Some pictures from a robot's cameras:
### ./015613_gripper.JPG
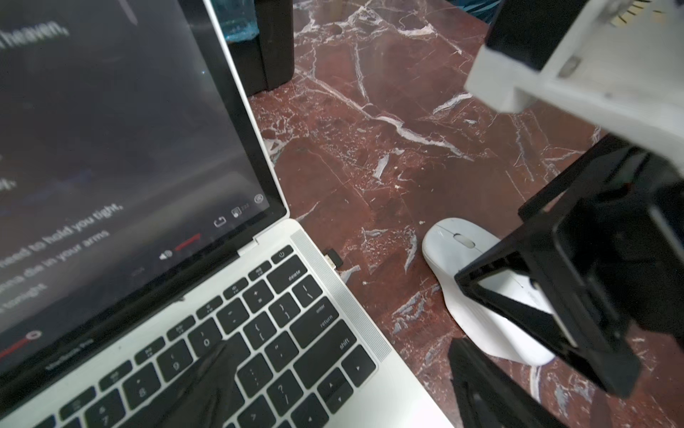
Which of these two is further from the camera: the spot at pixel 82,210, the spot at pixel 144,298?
spot at pixel 144,298
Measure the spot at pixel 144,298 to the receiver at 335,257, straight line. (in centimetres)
12.8
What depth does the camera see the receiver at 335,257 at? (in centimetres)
18.8
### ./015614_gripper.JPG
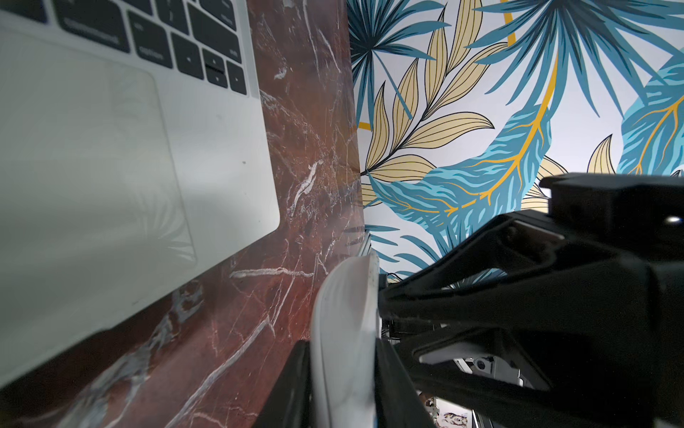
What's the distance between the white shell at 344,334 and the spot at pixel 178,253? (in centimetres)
8.6
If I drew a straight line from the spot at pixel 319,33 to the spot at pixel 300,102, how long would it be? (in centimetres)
15.0
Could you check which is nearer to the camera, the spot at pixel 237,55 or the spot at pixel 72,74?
spot at pixel 72,74
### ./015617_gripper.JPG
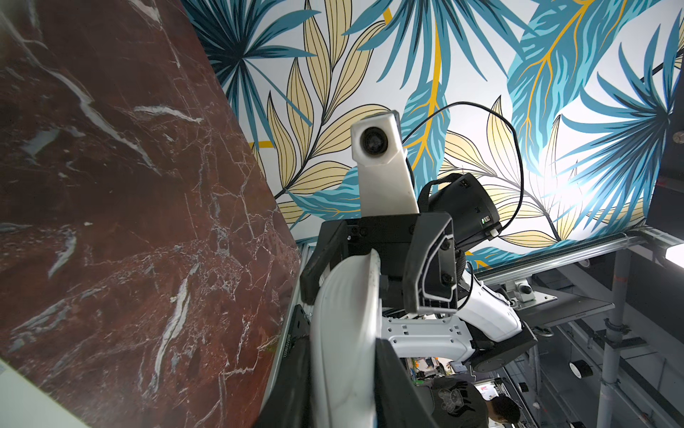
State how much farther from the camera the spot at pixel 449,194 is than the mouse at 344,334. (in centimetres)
16.5
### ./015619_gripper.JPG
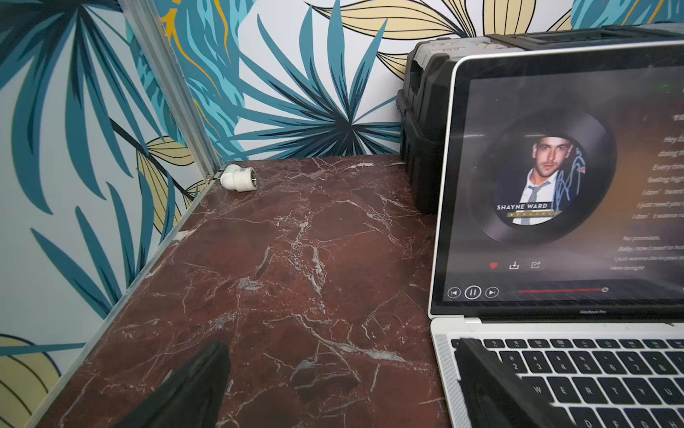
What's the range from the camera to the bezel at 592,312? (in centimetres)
22.3
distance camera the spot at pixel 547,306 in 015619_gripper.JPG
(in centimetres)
22.4
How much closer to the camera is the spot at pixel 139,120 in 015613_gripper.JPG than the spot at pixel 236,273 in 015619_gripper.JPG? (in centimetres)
19.0
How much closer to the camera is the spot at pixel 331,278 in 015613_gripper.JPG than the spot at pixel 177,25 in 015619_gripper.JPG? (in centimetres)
21.8
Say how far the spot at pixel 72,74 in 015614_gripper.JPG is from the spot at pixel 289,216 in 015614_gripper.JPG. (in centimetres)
17.2
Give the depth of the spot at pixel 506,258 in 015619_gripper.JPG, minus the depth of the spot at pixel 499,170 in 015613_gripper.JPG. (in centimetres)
-4.7
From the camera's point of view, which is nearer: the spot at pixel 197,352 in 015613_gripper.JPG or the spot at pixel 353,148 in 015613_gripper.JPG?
spot at pixel 197,352 in 015613_gripper.JPG
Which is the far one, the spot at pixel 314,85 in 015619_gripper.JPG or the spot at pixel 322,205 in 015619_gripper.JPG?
spot at pixel 314,85 in 015619_gripper.JPG
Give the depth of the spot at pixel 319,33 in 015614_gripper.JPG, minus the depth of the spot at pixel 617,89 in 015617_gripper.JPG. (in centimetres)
-18.0
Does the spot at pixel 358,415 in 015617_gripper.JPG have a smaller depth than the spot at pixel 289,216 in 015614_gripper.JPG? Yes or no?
yes
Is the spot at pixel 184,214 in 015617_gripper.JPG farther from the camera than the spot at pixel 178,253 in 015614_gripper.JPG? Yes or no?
yes
